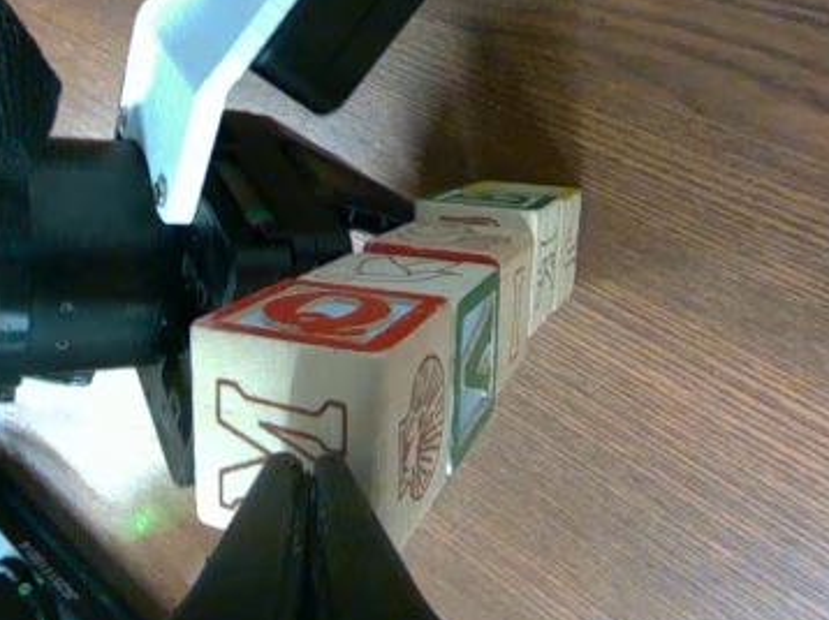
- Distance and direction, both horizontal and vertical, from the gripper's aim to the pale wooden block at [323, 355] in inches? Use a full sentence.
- Aiming the tool tip at the pale wooden block at [323, 355] without moving forward requires 0.1 inches right and 0.6 inches up.
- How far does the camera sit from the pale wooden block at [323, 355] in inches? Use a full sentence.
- The pale wooden block at [323, 355] appears at a camera distance of 3.7 inches.
